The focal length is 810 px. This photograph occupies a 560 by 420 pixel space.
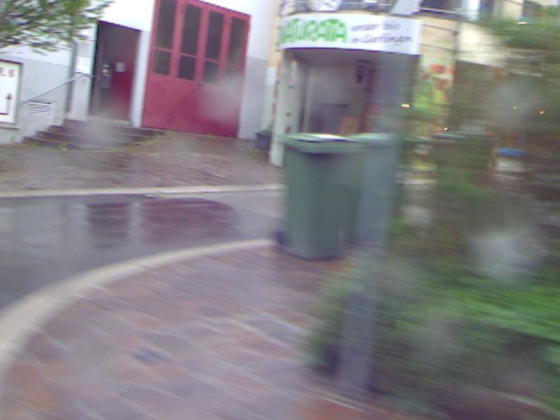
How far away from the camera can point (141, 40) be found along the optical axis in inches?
799

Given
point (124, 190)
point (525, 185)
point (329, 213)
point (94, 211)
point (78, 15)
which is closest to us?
point (525, 185)

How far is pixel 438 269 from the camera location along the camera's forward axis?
4713 mm

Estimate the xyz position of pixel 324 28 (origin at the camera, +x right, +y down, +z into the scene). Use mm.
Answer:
(964, -3760, 17273)

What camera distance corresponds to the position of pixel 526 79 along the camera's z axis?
472 centimetres

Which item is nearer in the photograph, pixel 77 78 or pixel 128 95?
pixel 77 78

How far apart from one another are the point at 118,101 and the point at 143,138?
113 inches

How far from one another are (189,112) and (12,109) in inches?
208

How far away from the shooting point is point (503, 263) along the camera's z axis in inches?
184

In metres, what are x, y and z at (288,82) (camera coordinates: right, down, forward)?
(0.21, -2.91, 19.08)

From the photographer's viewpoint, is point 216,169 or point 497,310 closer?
point 497,310

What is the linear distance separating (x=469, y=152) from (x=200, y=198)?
7.63m

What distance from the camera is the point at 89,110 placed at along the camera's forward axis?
19342 millimetres

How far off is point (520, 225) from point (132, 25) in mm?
16693

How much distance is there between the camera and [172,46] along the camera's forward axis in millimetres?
20895

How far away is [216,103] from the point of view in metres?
22.5

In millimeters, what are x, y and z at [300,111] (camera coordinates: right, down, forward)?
(541, -2524, 21428)

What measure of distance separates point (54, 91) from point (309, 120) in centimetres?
712

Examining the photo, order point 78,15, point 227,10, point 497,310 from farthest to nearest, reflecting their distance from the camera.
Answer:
point 227,10, point 78,15, point 497,310

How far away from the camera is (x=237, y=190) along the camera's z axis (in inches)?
501

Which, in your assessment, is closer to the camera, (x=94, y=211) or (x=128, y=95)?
(x=94, y=211)

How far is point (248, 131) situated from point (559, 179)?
1940 centimetres

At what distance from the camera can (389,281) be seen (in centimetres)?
456
